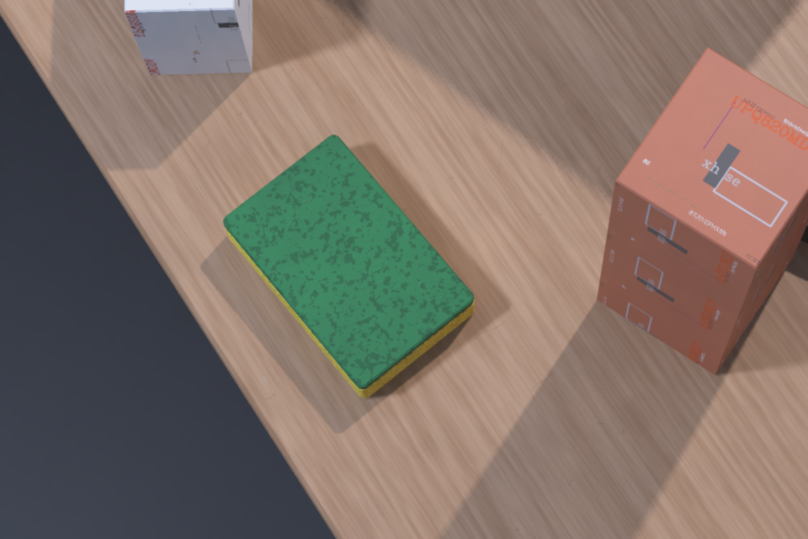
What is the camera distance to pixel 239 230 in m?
1.149

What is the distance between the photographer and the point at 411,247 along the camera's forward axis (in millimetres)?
1143

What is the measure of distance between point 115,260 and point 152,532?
0.825 feet

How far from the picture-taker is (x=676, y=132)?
0.981 meters

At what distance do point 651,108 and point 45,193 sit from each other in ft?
3.337

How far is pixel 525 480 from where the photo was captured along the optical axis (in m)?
1.135

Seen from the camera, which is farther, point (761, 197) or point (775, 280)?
point (775, 280)

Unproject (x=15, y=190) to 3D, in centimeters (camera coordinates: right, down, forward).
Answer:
(-35.5, -7.2, 209.7)

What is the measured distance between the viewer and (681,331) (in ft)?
3.654

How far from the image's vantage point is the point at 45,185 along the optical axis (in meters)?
2.098

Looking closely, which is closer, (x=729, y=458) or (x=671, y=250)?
(x=671, y=250)

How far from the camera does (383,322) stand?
44.59 inches

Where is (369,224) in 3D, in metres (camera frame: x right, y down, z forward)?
(-0.017, -0.023, 1.147)

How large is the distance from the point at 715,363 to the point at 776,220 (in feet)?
0.561

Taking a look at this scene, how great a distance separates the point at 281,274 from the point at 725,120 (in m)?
0.264

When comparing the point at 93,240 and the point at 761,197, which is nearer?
the point at 761,197

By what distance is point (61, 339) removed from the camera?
2056 millimetres
